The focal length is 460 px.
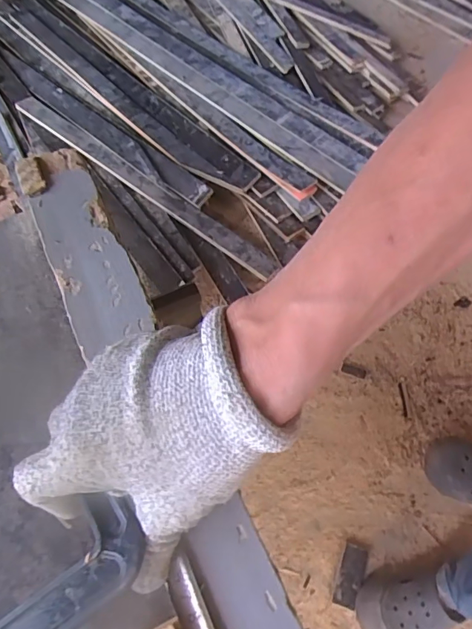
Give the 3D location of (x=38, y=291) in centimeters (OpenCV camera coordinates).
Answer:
(-17.0, -1.9, 39.6)

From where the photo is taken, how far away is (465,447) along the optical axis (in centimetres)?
103.4

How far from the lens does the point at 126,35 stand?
1.477 meters

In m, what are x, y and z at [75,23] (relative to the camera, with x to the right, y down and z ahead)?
(-0.523, -0.947, 1.502)

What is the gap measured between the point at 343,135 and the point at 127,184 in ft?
2.078

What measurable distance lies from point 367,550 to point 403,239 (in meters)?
0.992

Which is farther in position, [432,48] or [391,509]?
[432,48]

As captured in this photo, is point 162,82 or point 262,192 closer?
point 262,192

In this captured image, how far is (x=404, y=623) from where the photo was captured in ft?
2.895

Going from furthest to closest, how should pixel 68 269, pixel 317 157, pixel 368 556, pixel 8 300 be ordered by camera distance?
pixel 317 157, pixel 368 556, pixel 8 300, pixel 68 269

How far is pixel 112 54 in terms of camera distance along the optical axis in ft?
4.781

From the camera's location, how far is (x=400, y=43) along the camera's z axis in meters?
1.774

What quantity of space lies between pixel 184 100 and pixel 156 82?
0.115m

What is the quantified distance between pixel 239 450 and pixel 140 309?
15.8 cm

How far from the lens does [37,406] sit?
35.4cm

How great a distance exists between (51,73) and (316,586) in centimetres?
155.3

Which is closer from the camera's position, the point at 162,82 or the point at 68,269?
the point at 68,269

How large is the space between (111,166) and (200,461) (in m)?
1.216

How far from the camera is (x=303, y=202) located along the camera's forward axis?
1227 mm

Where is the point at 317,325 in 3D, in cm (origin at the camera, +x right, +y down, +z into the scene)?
(3.3, 0.4, 18.5)

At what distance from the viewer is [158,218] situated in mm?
1230

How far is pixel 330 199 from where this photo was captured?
4.094 ft

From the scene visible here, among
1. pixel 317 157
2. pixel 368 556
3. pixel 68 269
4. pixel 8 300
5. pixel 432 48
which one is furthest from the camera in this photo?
pixel 432 48
